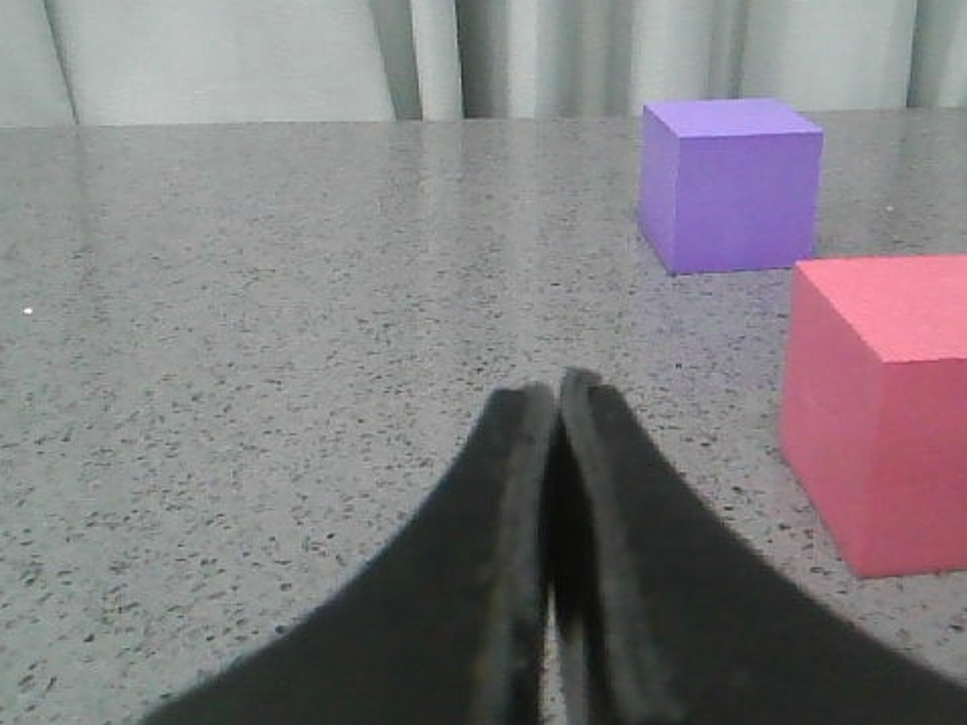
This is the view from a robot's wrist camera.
the purple cube located at x=731, y=183_width (cm) ... 7.9
the purple cube located at x=731, y=183 range from camera (cm) ... 40.6
the pink-red cube located at x=943, y=410 observed depth (cm) ... 23.2
